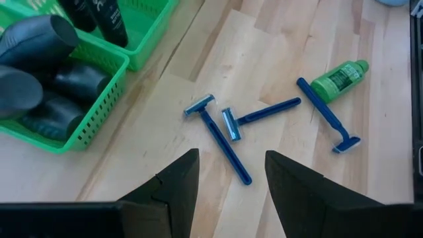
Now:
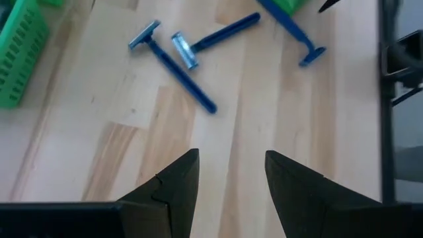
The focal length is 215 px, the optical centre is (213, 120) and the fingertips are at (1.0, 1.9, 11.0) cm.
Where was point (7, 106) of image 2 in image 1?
[80, 150]
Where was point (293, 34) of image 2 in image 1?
[329, 121]
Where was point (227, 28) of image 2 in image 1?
[270, 108]
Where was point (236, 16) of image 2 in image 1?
[279, 98]
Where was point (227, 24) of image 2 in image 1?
[271, 104]
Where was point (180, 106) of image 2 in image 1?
[218, 173]
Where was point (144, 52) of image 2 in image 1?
[195, 119]
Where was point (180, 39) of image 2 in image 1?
[228, 113]
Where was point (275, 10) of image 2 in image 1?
[315, 98]
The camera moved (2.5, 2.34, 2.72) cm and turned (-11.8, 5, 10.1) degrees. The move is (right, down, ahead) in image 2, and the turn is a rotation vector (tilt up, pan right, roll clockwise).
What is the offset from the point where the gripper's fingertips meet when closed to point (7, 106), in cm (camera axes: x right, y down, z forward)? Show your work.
In image 1: (80, 150)
Lens distortion: small
Corrected for the turn = (80, 150) rotated by (11.8, -5, -10.1) degrees = (59, 132)
Shift in x = 59 - 7 = 52 px
Pixels from centre = 59 - 213 = -154 px
Depth = (focal length · move right - pixels from centre · move ahead) / shift = (215 · 2.5 - (-154) · 2.72) / 52 = (537.5 - (-418.88)) / 52 = 956.38 / 52 = 18.4 cm
Right of the camera ≈ -17.9 cm
Down from the camera ≈ -1.3 cm
From the fingertips = (right, down, depth) - fingertips = (-17.9, -1.3, 18.4) - (1.0, 1.9, 11.0) = (-18.9, -3.2, 7.4) cm
Between the fingers? no
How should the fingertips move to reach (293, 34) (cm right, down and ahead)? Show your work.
In image 1: (329, 121)
Lens distortion: small
Corrected for the turn = (329, 121) rotated by (11.8, -5, -10.1) degrees = (303, 59)
Shift in y = 59 - 34 = 25 px
Pixels from centre = 59 - 120 = -61 px
Depth = (focal length · move down - pixels from centre · move ahead) / shift = (215 · 2.34 - (-61) · 2.72) / 25 = (503.1 - (-165.92)) / 25 = 669.02 / 25 = 26.8 cm
Right of the camera ≈ 10.1 cm
Down from the camera ≈ -10.9 cm
From the fingertips = (right, down, depth) - fingertips = (10.1, -10.9, 26.8) - (1.0, 1.9, 11.0) = (9.1, -12.8, 15.8) cm
Between the fingers? no
